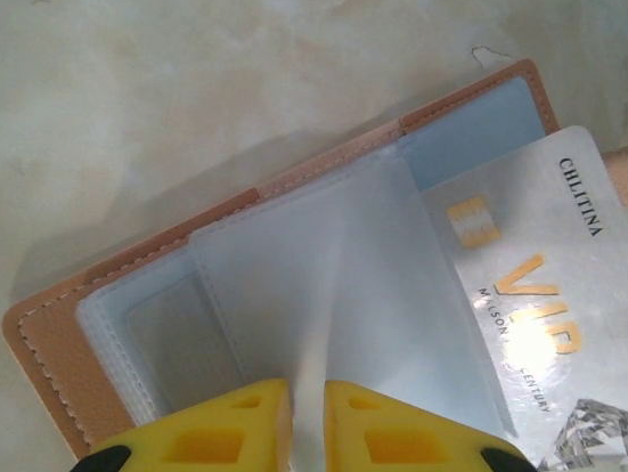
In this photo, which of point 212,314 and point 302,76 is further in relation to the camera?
point 302,76

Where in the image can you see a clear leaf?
(319, 286)

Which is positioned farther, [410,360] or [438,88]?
[438,88]

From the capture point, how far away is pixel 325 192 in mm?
100

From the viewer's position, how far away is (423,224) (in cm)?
10.8

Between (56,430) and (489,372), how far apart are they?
99 mm

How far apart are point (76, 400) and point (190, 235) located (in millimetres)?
39

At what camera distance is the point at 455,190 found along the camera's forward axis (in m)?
0.10

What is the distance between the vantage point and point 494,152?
129 millimetres

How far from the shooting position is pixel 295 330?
3.75 inches

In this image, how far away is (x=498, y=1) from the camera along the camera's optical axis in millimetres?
148

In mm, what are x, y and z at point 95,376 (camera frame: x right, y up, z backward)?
(-43, -28, -86)

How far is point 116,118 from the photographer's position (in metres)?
0.09

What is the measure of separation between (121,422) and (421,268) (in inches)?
2.87

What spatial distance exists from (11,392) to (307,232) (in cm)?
6.5

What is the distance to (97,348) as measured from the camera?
0.08 metres

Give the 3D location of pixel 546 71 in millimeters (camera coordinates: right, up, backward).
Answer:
(81, 57, -157)

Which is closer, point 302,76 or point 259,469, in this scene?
point 259,469
